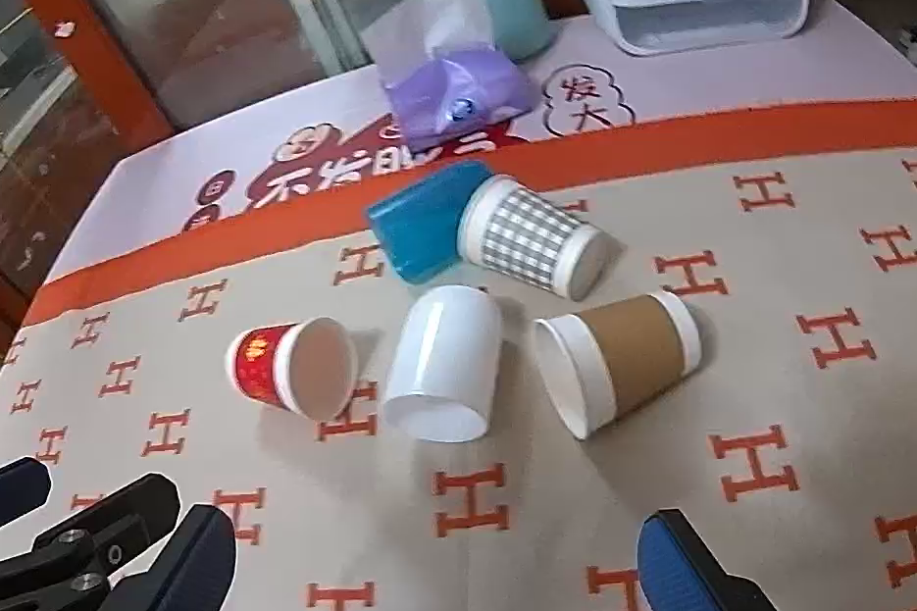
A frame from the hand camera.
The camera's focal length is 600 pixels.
If you numbered the red cup at column 301, row 369 and the white cup at column 448, row 347 from right to left, which would get number 1: the red cup at column 301, row 369 or the white cup at column 448, row 347?
The white cup.
Which way, right or left in the camera's view, would the red cup at column 301, row 369 move if kicked on the side turned toward the brown paper cup at column 606, row 360?
Left.
Suppose the camera were aimed squarely at the brown paper cup at column 606, row 360. Which way, left or right, should it pan to center the white cup at column 448, row 347?
Left.
